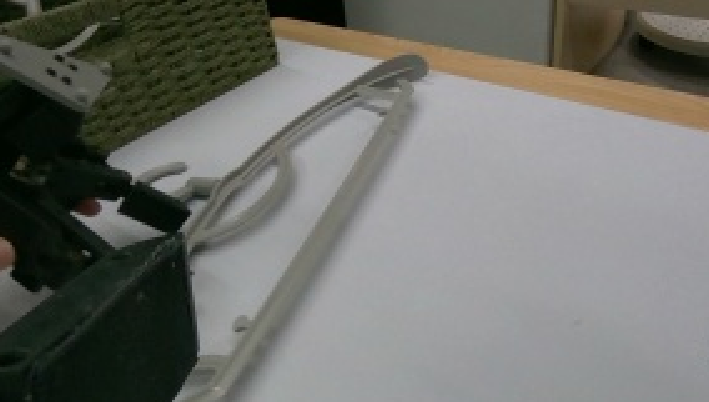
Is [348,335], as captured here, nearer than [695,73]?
Yes

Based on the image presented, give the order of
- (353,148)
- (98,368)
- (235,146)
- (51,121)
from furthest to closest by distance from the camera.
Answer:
(235,146) → (353,148) → (51,121) → (98,368)

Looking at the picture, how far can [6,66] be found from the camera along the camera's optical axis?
0.285 meters

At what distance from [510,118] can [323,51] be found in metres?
0.260

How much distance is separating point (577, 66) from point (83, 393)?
176.9cm

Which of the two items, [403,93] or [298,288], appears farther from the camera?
[403,93]

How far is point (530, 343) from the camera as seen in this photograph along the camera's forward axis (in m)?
0.264

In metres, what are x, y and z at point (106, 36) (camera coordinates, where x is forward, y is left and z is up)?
(0.466, 0.201, 0.135)

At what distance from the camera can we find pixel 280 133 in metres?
0.464

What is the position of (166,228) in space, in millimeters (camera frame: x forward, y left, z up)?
(378, 126, -19)

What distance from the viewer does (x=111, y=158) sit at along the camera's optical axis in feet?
1.591

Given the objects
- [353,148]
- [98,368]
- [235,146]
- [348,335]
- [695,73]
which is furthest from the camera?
[695,73]

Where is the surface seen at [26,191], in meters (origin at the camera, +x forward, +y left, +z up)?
(0.296, 0.169, 0.005)

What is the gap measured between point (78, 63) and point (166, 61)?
0.187m

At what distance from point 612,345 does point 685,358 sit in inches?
1.28

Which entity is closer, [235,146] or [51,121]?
[51,121]

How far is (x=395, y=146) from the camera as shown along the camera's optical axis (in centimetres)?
43.0

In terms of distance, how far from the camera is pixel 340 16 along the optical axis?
1.674 meters

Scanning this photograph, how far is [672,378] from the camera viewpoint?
23.4 centimetres

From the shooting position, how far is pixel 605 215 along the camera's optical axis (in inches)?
12.90

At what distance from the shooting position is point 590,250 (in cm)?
30.6

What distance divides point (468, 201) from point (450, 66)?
22.8 cm

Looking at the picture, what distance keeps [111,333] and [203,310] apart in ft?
0.860
